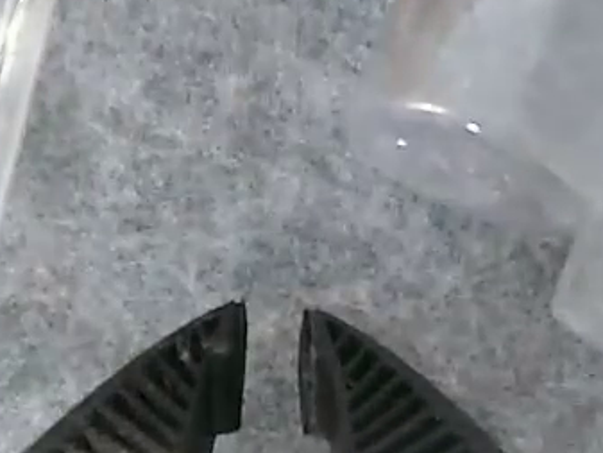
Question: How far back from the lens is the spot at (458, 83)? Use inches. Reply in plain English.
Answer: Approximately 6.3 inches.

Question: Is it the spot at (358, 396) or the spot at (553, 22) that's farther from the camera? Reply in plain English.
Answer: That's the spot at (553, 22).

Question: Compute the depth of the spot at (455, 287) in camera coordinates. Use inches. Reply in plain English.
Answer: Roughly 6.3 inches from the viewpoint.

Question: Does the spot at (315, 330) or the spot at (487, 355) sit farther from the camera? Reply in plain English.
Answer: The spot at (487, 355), it's more distant.

